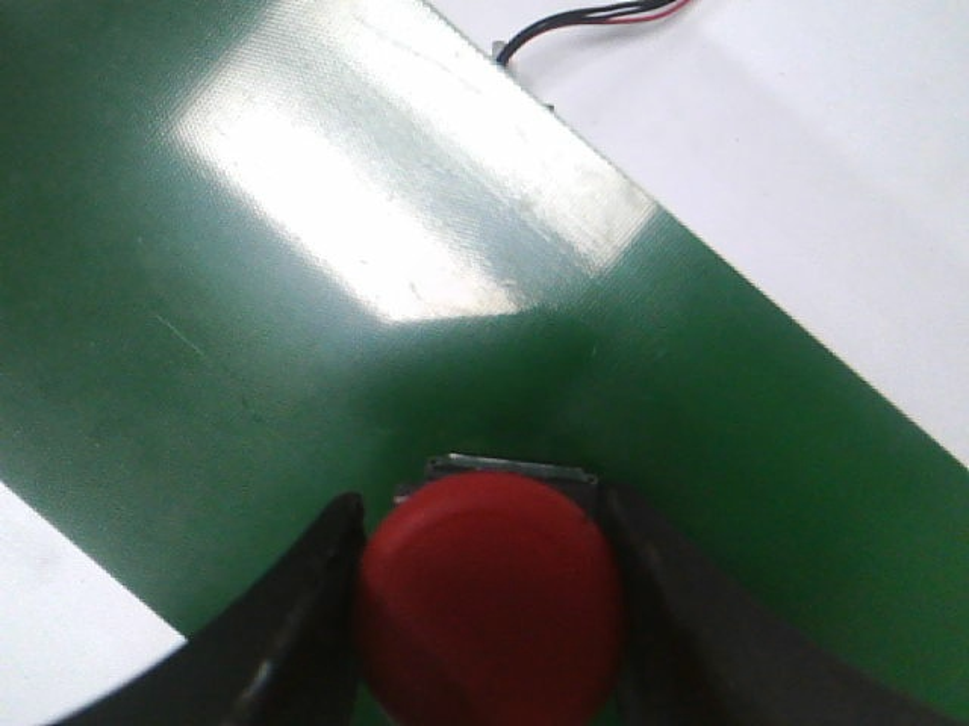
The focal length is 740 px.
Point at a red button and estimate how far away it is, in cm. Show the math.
Location: (489, 604)
Edges: (356, 598), (621, 598)
Apparent size = 621 - 356 = 265 px
Real size ≈ 3.3 cm
Distance from the camera = focal length * real size / apparent size = 740 * 3.3 / 265 = 9.2 cm
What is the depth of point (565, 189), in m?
0.175
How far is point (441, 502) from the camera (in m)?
0.095
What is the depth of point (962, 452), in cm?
24.9
